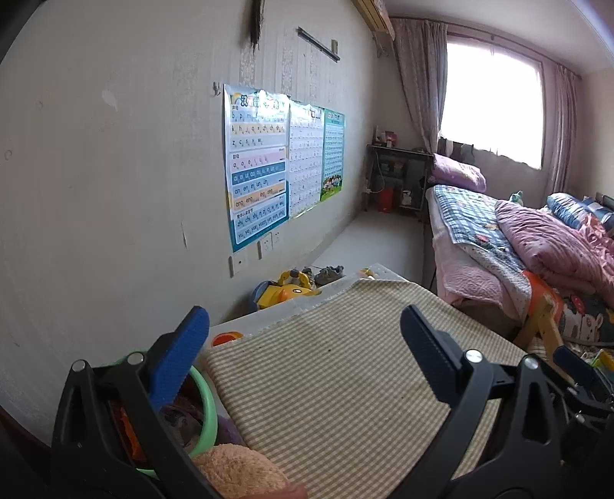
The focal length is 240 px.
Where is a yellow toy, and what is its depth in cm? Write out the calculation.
Pixel: (269, 293)
Opposite edges: (251, 296), (309, 280)
Apparent size = √((309 - 251)² + (296 - 280)²) = 60 px
Real size ≈ 26.0 cm
Distance from the camera = focal length × real size / apparent size = 240 × 26.0 / 60 = 104.0 cm
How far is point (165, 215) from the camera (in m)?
0.550
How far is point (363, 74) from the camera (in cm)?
174.7
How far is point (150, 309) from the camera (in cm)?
54.5
